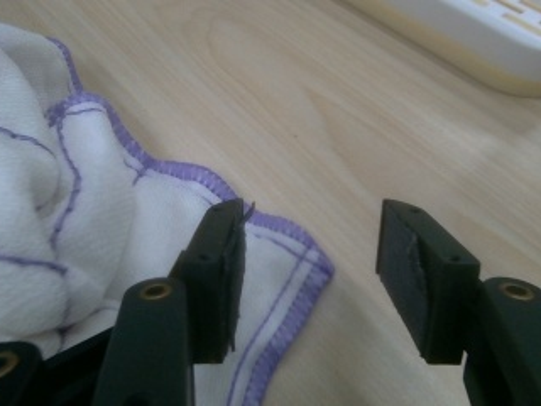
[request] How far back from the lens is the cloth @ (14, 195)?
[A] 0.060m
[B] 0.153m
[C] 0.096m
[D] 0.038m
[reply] [C]
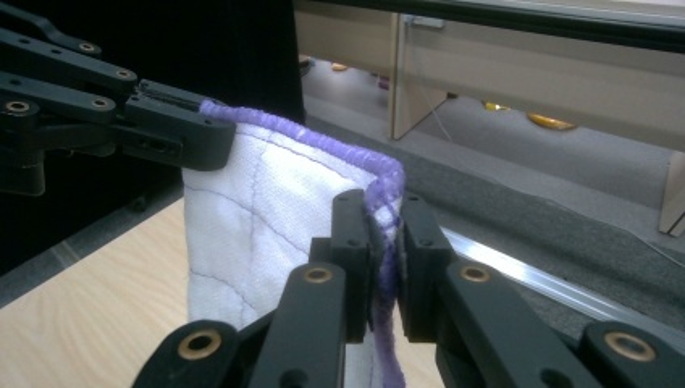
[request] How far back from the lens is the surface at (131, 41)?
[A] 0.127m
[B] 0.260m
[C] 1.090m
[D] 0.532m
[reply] [C]
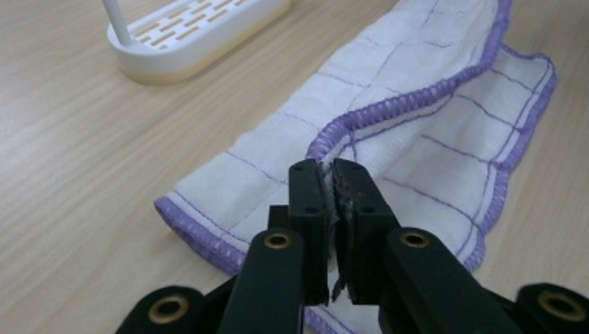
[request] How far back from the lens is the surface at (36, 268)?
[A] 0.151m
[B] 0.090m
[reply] [A]
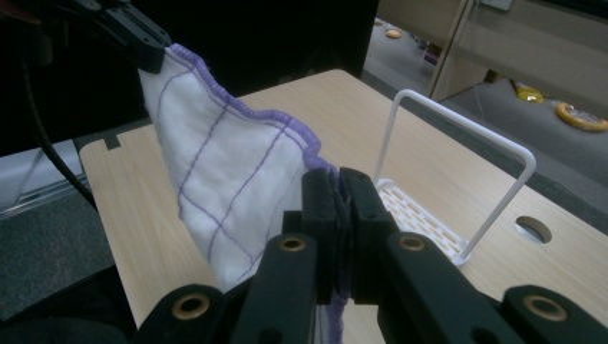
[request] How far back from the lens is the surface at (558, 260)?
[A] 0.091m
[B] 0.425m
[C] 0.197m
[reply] [B]
